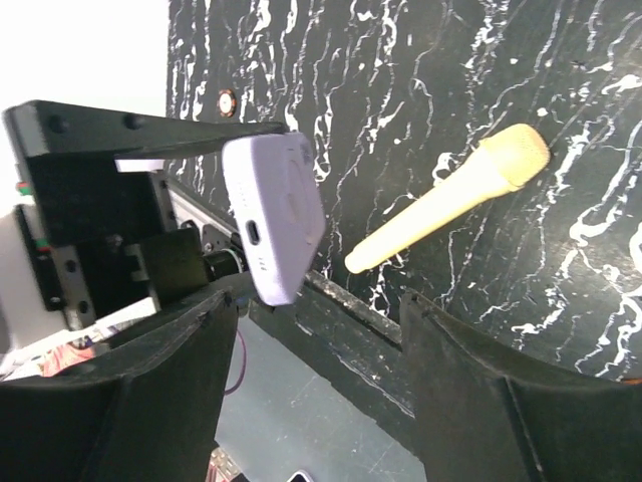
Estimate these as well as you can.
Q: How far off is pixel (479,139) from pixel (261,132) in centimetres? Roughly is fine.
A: 23 cm
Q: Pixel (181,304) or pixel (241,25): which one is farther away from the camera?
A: pixel (241,25)
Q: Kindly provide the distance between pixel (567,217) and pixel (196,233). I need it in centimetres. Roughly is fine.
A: 29 cm
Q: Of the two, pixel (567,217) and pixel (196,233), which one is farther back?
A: pixel (567,217)
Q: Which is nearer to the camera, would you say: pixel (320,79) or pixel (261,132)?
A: pixel (261,132)
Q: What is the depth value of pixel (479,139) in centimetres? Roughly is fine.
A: 35 cm
